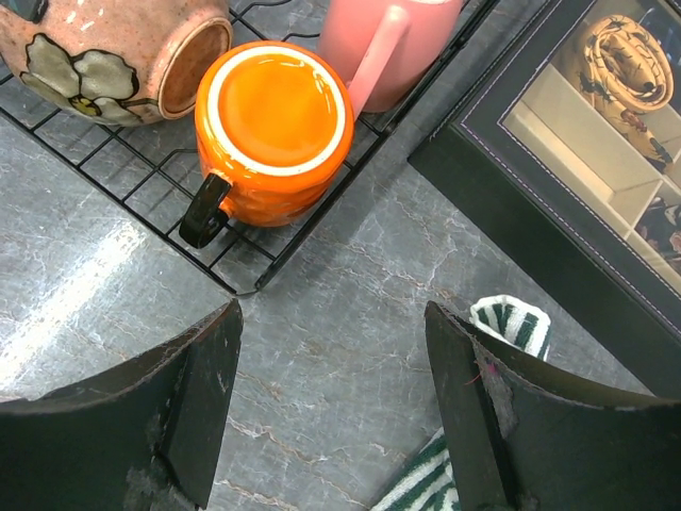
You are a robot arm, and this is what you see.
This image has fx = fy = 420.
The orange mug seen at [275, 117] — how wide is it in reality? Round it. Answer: My estimate is 7 cm.
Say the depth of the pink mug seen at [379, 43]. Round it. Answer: About 23 cm.
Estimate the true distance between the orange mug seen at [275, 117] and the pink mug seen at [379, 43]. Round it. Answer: 7 cm or so.
